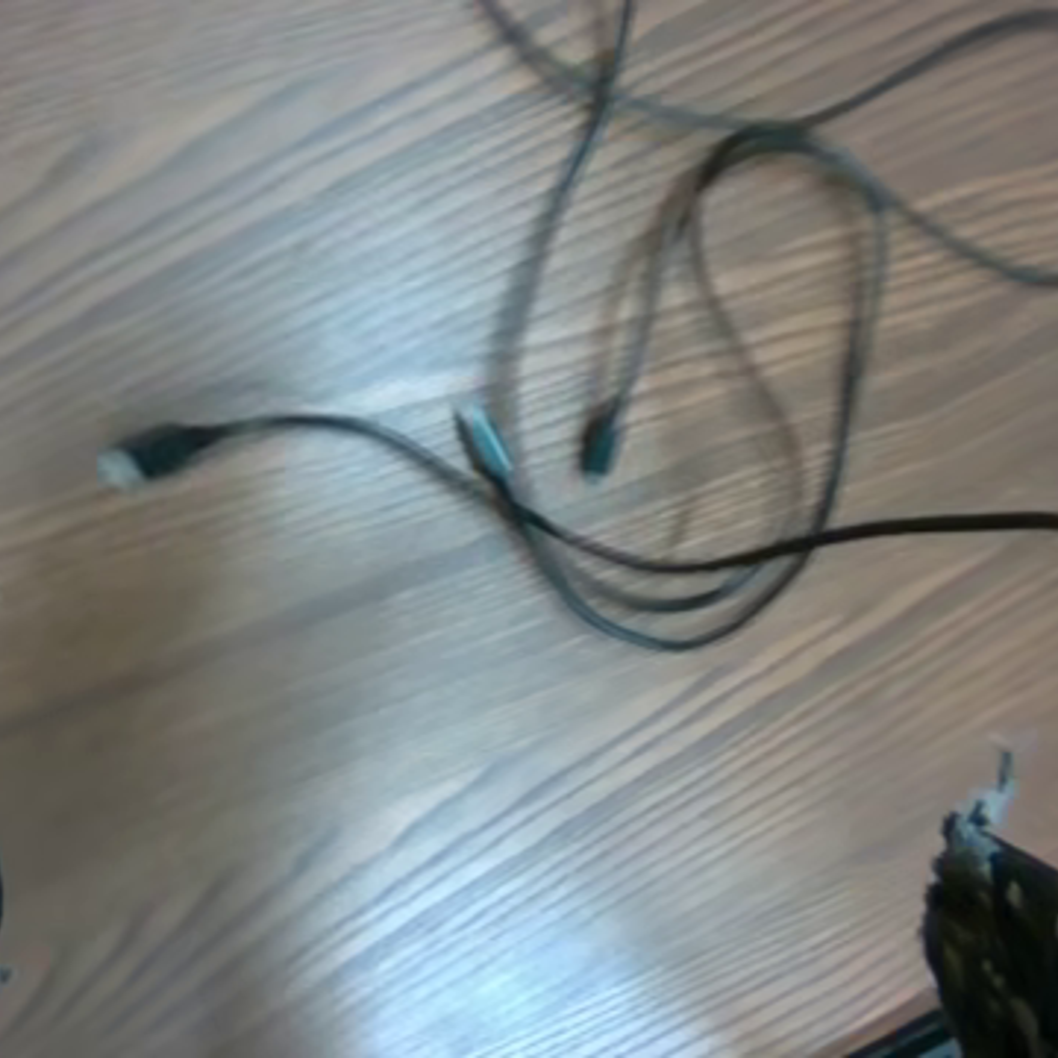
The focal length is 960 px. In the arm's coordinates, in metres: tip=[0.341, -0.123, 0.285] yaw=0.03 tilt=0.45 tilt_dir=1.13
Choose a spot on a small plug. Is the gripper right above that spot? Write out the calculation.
Small plug: at (157, 454)
Going straight down, the gripper lands at: (316, 572)
Error right in the picture ≈ -0.061 m
Error up in the picture ≈ 0.046 m
Picture right, in the arm's axes = (cos(yaw), sin(yaw)) = (cos(0.03), sin(0.03)) = (1.000, 0.030)
Picture up, in the arm's axes = (-sin(yaw), cos(yaw)) = (-0.030, 1.000)
Move = error right × picture right + error up × picture up = -0.061 × (1.000, 0.030) + 0.046 × (-0.030, 1.000) = (-0.062, 0.044) m
Goal = tip + move = (0.341, -0.123) + (-0.062, 0.044) = (0.279, -0.079) m
Length of the move = √((-0.062)² + 0.044²) = 0.076 m
Lined up (within 0.02 m)? 0.076 ≥ 0.02, so no
